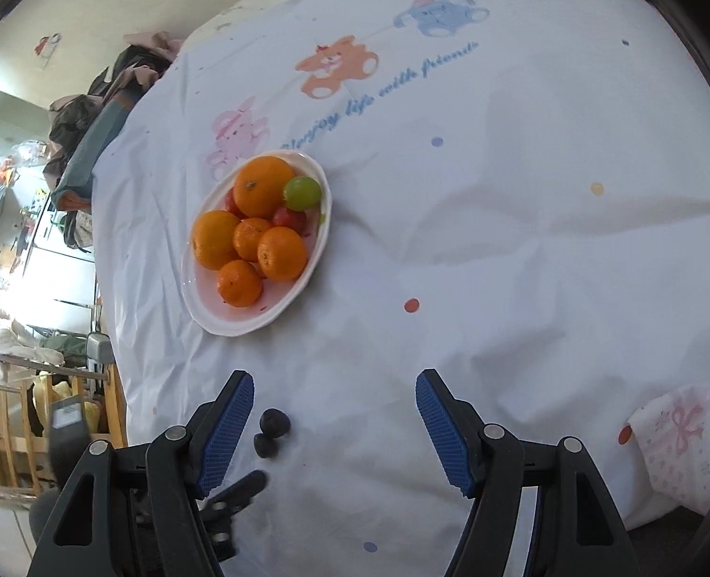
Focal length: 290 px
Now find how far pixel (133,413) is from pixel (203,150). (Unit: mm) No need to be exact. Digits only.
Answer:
403
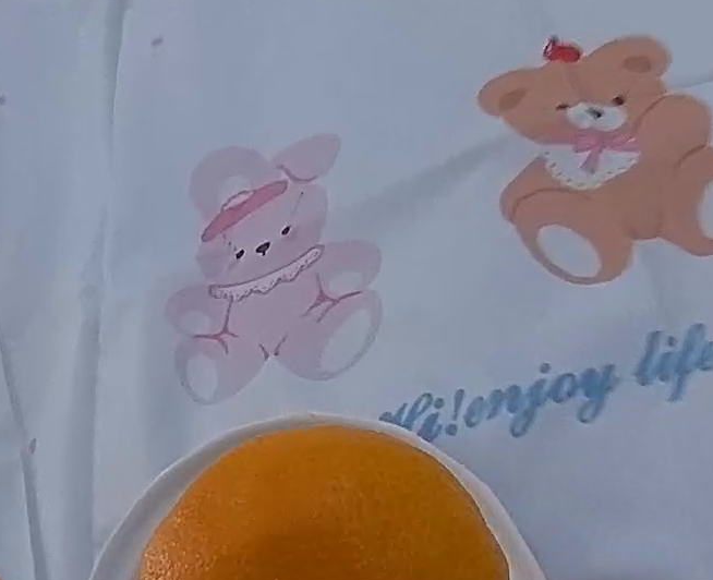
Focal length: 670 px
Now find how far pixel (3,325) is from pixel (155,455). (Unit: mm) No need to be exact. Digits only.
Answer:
174
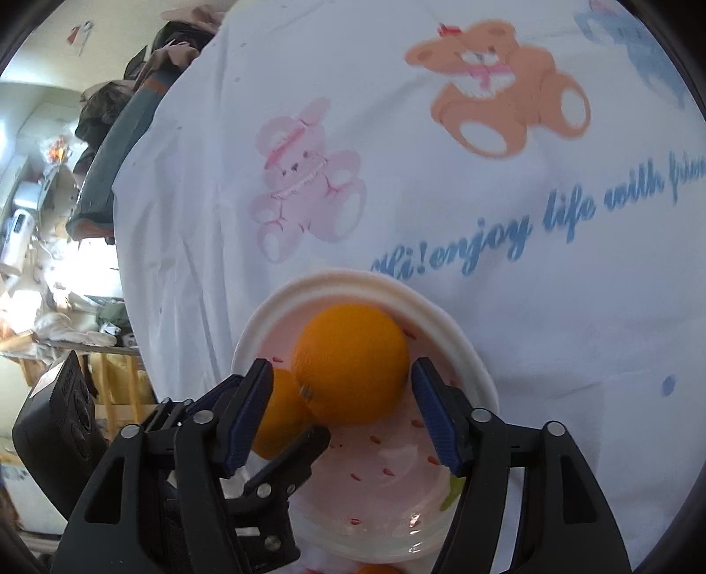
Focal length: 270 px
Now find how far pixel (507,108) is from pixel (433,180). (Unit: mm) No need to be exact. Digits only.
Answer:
67
